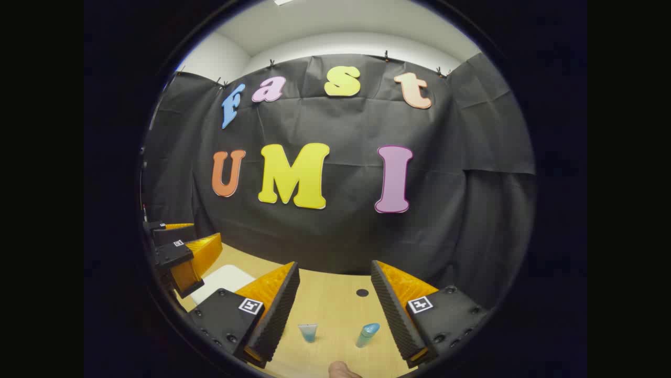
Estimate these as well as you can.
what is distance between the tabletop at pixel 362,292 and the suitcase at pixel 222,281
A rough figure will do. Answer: 623 millimeters
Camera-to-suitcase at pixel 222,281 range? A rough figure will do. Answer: 563 millimeters
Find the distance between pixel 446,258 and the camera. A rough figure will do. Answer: 745 millimeters
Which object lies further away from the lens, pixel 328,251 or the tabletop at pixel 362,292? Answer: pixel 328,251
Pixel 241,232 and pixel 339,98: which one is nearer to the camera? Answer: pixel 339,98
